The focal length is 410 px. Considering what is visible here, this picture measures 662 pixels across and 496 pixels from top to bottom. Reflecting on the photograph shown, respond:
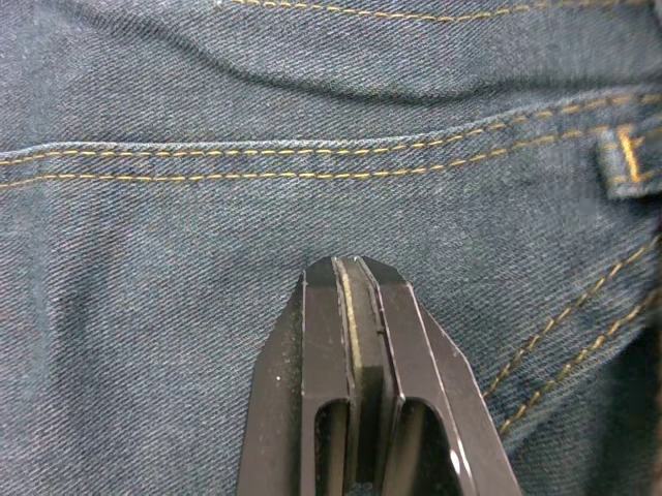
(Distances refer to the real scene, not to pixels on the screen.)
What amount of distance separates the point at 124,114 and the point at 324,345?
82 millimetres

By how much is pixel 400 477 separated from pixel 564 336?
1.70 inches

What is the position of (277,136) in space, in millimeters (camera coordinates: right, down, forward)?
(-13, -28, 104)

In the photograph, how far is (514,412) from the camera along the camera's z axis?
78 mm

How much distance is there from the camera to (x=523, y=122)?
93 mm

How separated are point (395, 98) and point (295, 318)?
0.062 m

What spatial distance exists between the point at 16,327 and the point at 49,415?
2.4cm

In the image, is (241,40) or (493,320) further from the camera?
(241,40)

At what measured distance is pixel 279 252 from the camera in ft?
0.318

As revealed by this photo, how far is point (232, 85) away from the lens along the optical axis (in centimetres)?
10.5

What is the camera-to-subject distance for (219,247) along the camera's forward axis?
0.096 metres

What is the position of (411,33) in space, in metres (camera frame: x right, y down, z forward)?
(0.021, -0.054, 0.102)

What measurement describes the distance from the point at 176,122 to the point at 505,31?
3.36 inches

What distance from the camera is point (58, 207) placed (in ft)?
0.332

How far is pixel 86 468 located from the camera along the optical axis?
0.285ft

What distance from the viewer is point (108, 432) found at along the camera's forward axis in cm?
8.9

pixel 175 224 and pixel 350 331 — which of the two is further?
pixel 175 224

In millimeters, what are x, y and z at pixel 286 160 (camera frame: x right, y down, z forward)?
(-11, -22, 103)

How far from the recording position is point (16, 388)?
0.092 meters

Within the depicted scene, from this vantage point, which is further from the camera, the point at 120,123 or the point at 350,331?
the point at 120,123

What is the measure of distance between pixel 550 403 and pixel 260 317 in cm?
6.3
